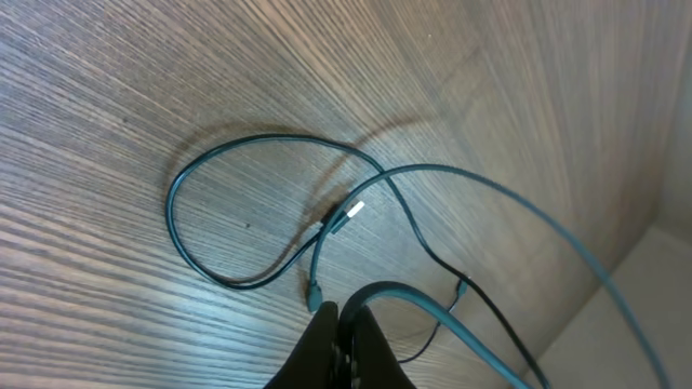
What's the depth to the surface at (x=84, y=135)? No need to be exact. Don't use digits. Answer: one hundred forty-one millimetres
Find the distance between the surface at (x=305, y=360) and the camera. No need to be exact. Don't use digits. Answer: sixty-two millimetres
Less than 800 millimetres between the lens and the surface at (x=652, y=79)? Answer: yep
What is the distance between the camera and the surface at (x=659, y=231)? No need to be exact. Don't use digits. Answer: eight hundred eighty-two millimetres
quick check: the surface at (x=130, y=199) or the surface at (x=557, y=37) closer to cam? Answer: the surface at (x=130, y=199)
